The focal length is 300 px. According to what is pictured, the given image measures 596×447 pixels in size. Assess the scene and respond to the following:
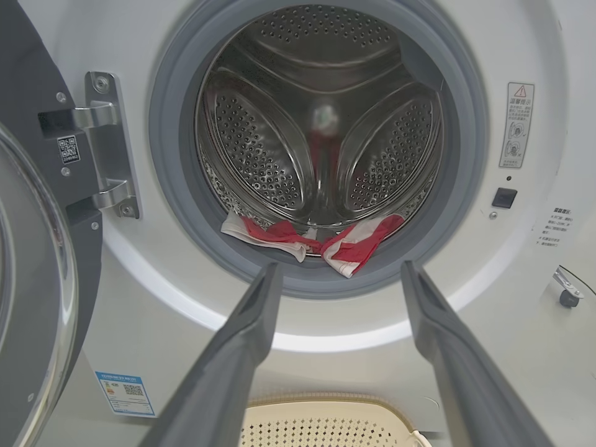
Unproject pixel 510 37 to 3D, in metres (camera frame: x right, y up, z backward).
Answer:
(0.153, 0.136, -0.202)

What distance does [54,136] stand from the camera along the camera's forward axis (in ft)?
0.696

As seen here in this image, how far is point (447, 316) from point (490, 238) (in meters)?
0.250

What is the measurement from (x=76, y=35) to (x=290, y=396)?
40.7cm

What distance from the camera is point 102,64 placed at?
0.765 feet

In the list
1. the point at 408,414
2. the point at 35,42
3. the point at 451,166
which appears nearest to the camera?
the point at 35,42

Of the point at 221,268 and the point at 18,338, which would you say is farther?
the point at 221,268

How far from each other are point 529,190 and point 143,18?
33.1 cm

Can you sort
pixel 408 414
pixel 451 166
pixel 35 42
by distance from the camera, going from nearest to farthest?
pixel 35 42 < pixel 451 166 < pixel 408 414

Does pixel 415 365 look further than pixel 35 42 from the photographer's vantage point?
Yes

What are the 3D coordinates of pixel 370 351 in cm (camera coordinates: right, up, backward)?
(8.6, -15.2, -34.0)

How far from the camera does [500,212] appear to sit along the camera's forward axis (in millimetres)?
260

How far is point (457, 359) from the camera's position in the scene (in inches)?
2.43

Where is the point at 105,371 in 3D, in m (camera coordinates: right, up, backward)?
(-0.236, -0.183, -0.383)

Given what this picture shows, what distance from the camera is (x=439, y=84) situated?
253 millimetres

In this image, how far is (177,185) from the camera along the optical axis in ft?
0.904

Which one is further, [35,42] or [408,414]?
[408,414]

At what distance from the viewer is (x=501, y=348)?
1.077ft

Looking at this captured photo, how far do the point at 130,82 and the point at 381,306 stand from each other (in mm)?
300

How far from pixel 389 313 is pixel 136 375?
1.041ft

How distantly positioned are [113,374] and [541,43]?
546mm

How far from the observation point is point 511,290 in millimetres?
282

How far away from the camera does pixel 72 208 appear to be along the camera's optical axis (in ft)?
0.790
